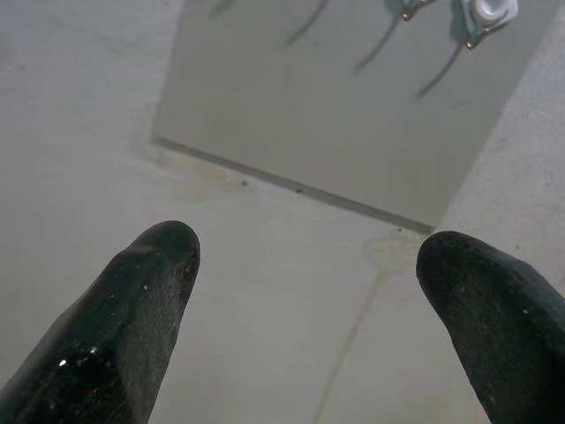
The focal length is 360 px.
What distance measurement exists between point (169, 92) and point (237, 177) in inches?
4.07

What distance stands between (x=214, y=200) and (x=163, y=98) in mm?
111

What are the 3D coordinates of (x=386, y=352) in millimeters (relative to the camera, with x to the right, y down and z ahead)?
(129, 184, 463)

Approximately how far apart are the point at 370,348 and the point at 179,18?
0.427 m

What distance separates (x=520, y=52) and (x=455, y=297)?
1.152 ft

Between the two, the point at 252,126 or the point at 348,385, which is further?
the point at 348,385

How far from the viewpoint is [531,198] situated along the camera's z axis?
0.394 meters

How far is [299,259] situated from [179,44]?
0.818ft

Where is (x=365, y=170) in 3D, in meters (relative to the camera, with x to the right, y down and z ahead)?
(0.081, -0.043, 0.370)

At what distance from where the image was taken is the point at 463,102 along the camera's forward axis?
349mm

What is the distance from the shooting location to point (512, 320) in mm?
67

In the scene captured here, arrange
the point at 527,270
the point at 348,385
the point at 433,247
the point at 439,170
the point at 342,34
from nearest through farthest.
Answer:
the point at 527,270, the point at 433,247, the point at 342,34, the point at 439,170, the point at 348,385

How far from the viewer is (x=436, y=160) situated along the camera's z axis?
37.0 centimetres

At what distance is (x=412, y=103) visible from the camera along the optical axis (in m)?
0.346

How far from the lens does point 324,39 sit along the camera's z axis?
32.3 centimetres

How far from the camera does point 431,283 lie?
9.7 cm

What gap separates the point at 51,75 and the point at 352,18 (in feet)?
0.923

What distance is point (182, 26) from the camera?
317mm

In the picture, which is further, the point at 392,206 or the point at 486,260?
the point at 392,206

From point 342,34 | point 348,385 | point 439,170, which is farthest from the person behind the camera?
point 348,385

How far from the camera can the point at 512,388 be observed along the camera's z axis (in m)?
0.067

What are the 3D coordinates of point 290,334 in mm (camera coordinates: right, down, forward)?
(5, 154, 447)
